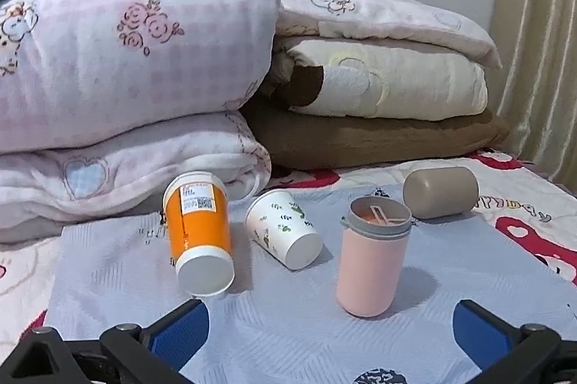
With pixel columns counted from the left edge, is the centre column minus the taupe cup located at column 440, row 192's column negative or positive? negative
Suppose the robot wants the taupe cup located at column 440, row 192 dead centre in its view. Should it rotate the camera left or right? right
Seen from behind a backlit sign showing this photo, does the orange cup located at column 199, row 238 appear to the right or left of the pink cup located at column 370, row 259? right
Suppose a coordinate system puts the orange cup located at column 199, row 238 at a lower x than the pink cup located at column 370, row 259. Toward which image side, right or left, does x increase? right
